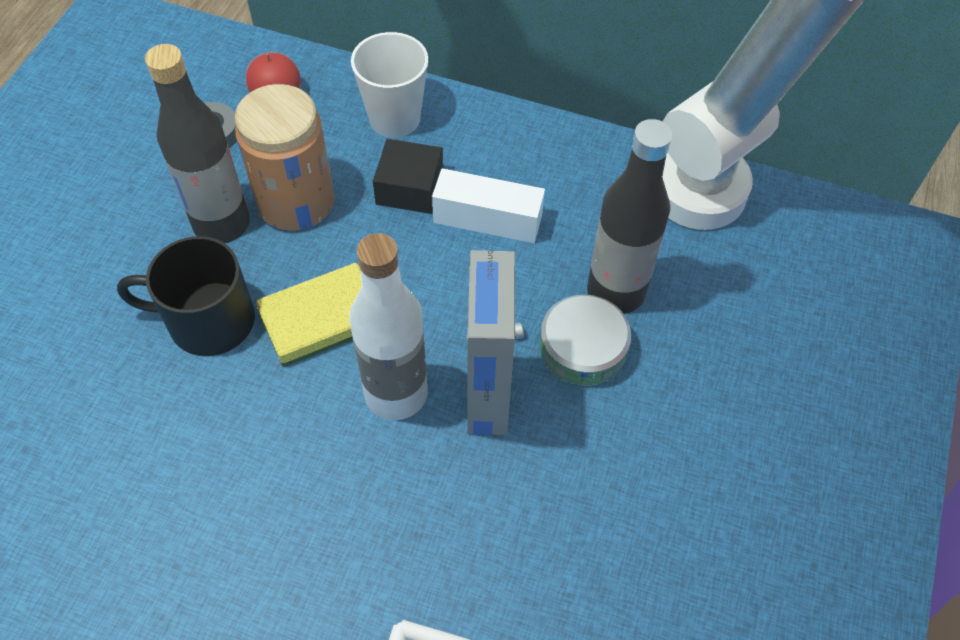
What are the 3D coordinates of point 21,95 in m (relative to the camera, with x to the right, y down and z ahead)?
(-0.522, -0.255, 1.125)

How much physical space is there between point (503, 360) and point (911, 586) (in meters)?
0.403

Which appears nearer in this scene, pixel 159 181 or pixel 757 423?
pixel 757 423

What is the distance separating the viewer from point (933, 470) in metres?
0.900

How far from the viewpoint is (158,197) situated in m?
1.052

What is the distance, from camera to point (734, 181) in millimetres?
1027

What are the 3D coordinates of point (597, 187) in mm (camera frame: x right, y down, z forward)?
(127, -143, 1066)

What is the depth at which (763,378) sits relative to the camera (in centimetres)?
94.7

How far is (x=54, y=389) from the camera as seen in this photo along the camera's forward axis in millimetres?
932

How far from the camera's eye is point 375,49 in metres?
1.065

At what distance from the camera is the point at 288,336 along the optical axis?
937 mm

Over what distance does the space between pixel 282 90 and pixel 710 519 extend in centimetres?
56.2

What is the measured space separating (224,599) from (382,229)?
1.320 feet

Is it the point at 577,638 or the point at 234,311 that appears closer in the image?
the point at 577,638

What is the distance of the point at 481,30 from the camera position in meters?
1.514

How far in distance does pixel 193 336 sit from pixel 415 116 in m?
0.348

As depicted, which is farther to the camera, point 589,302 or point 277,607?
point 589,302

